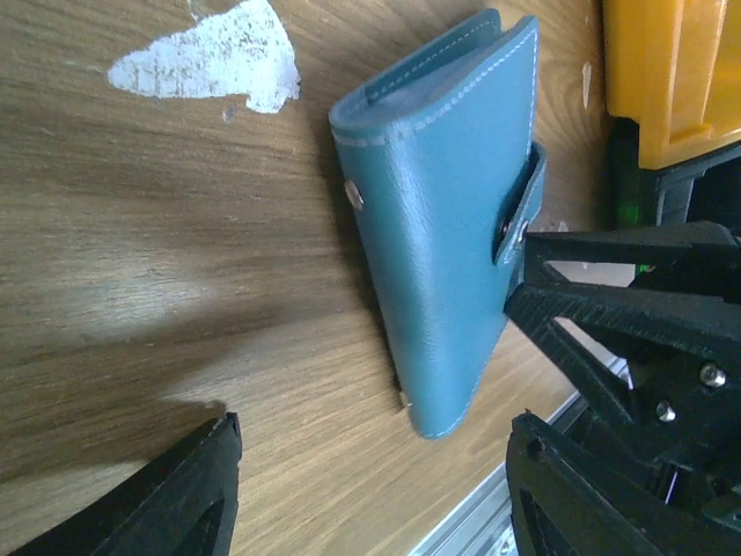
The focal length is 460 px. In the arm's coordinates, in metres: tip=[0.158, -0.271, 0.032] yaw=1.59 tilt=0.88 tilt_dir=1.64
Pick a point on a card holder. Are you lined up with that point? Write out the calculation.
Card holder: pixel (444, 165)
Where the gripper would land, going straight down: (292, 399)
Error right in the image ~ 0.027 m
Error up in the image ~ 0.054 m
Image right, in the arm's axes = (cos(yaw), sin(yaw)) = (cos(1.59), sin(1.59)) = (-0.019, 1.000)
Image up, in the arm's axes = (-sin(yaw), cos(yaw)) = (-1.000, -0.019)
Move = error right * image right + error up * image up = 0.027 * (-0.019, 1.000) + 0.054 * (-1.000, -0.019) = (-0.055, 0.026) m
Goal = tip + move = (0.158, -0.271) + (-0.055, 0.026) = (0.103, -0.245) m
Distance to move = sqrt((-0.055)**2 + 0.026**2) = 0.061 m
Lined up (within 0.02 m)? 0.061 >= 0.02, so no
